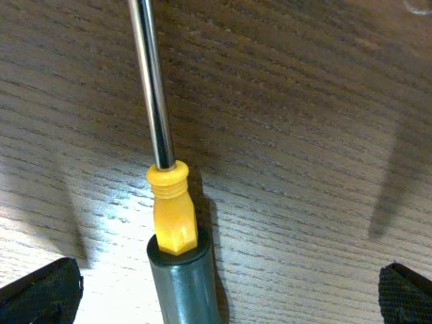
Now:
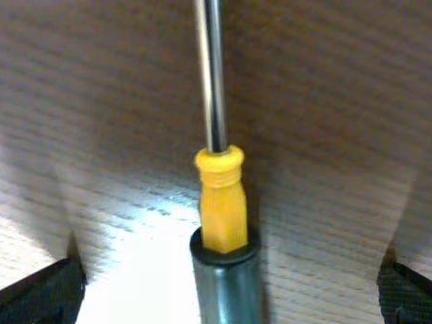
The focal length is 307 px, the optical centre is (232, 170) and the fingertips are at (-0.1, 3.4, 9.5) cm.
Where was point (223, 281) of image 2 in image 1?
[178, 279]
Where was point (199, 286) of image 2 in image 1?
[157, 285]
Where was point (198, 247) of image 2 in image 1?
[153, 251]
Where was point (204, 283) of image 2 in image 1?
[161, 282]
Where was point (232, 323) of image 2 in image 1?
[189, 316]
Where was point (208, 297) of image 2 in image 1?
[166, 294]
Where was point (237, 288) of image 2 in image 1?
[191, 284]
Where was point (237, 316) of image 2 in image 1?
[193, 310]
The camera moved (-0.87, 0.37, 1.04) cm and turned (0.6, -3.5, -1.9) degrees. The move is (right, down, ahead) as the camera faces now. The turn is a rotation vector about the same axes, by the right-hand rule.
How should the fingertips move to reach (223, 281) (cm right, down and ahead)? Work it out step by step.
Match in image 1: (178, 279)
Lens distortion: small
Without the rotation = (178, 279) rotated by (-0.6, 3.5, 1.9) degrees = (193, 280)
Shift in x = 193 − 223 = -30 px
Pixels from centre = 193 − 232 = -39 px
Depth = (focal length × move right − pixels from centre × move ahead) / shift = (307 × (-0.87) − (-39) × 1.04) / (-30) = (-267.09 − (-40.56)) / (-30) = -226.53 / (-30) = 7.6 cm
Right of the camera = (x − centre x) × depth / focal length = (223 − 232) × 7.6 / 307 = -0.2 cm
Down from the camera = (y − centre y) × depth / focal length = (281 − 170) × 7.6 / 307 = 2.7 cm
Offset = (right, down, depth) − fingertips = (-0.2, 2.7, 7.6) − (-0.1, 3.4, 9.5) = (-0.1, -0.7, -1.9) cm
Between the fingers? maybe
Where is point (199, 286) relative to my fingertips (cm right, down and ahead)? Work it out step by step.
Match in image 1: (157, 285)
Lens distortion: small
Without the rotation = (157, 285) rotated by (-0.6, 3.5, 1.9) degrees = (173, 285)
Shift in x = 173 − 199 = -26 px
Pixels from centre = 173 − 232 = -59 px
Depth = (focal length × move right − pixels from centre × move ahead) / shift = (307 × (-0.87) − (-59) × 1.04) / (-26) = (-267.09 − (-61.36)) / (-26) = -205.73 / (-26) = 7.9 cm
Right of the camera = (x − centre x) × depth / focal length = (199 − 232) × 7.9 / 307 = -0.8 cm
Down from the camera = (y − centre y) × depth / focal length = (286 − 170) × 7.9 / 307 = 3.0 cm
Offset = (right, down, depth) − fingertips = (-0.8, 3.0, 7.9) − (-0.1, 3.4, 9.5) = (-0.7, -0.4, -1.6) cm
Between the fingers? maybe
